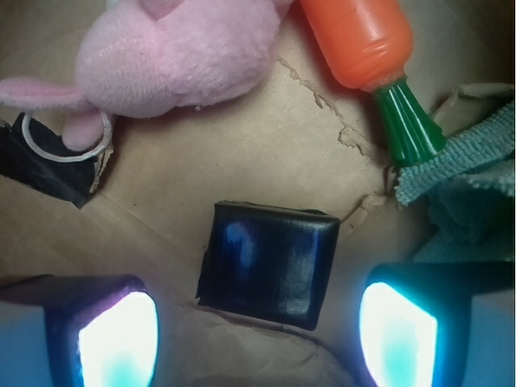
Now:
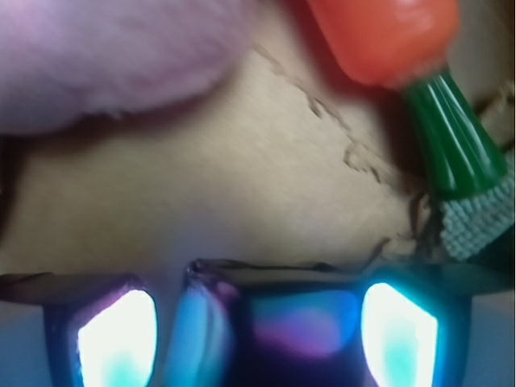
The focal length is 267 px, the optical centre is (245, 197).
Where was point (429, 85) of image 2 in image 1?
[390, 91]
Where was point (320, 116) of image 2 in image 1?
[322, 107]
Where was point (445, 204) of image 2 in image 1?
[402, 169]
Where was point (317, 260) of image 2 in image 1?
[316, 205]
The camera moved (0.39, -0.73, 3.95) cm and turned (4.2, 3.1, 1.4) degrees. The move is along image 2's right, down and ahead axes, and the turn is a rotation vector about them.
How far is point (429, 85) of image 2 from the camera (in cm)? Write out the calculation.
In image 1: (390, 91)
Lens distortion: too large to triangulate
Depth: about 5.9 cm
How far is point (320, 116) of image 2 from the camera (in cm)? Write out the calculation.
In image 1: (322, 107)
Lens distortion: small
With the camera's turn undone = (322, 107) rotated by (-4.2, -3.1, -1.4) degrees = (303, 128)
Shift in x = 303 - 320 = -17 px
Pixels from centre = 303 - 245 = 58 px
Depth = (focal length * move right - pixels from centre * move ahead) / shift = (267 * 0.39 - 58 * 3.95) / (-17) = (104.13 - 229.1) / (-17) = -124.97 / (-17) = 7.4 cm
